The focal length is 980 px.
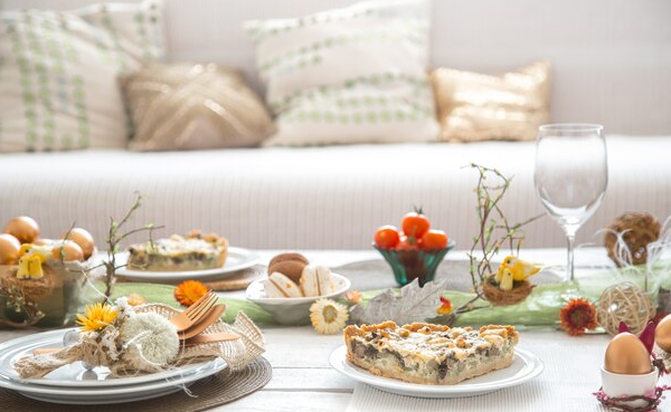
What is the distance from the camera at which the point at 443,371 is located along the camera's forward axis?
936 mm

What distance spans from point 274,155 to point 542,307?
1741mm

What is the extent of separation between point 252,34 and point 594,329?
2342mm

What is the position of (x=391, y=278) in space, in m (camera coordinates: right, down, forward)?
(0.09, 0.11, 1.50)

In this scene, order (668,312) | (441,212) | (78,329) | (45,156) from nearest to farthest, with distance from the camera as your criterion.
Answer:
(78,329)
(668,312)
(441,212)
(45,156)

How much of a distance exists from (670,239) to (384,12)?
1989mm

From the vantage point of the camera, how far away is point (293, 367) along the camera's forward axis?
42.5 inches

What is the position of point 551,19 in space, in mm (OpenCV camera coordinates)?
(737, -636, 3332)

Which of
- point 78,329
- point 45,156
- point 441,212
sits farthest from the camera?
point 45,156

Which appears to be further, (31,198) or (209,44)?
(209,44)

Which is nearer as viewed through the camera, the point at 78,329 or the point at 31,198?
the point at 78,329

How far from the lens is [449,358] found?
934 mm

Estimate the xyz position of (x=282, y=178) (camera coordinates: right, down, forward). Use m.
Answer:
(-0.14, -0.08, 2.64)

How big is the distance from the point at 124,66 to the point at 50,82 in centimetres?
26

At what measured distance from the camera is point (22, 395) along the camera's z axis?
3.22 ft

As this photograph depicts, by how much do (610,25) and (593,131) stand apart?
2230 millimetres

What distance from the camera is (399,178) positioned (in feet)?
8.50

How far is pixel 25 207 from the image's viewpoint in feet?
8.76

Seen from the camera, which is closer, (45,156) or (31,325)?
(31,325)

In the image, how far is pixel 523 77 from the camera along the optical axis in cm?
323

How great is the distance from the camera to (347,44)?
3198 millimetres

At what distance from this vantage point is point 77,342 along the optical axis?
98 cm

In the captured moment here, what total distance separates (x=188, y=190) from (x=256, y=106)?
0.64m
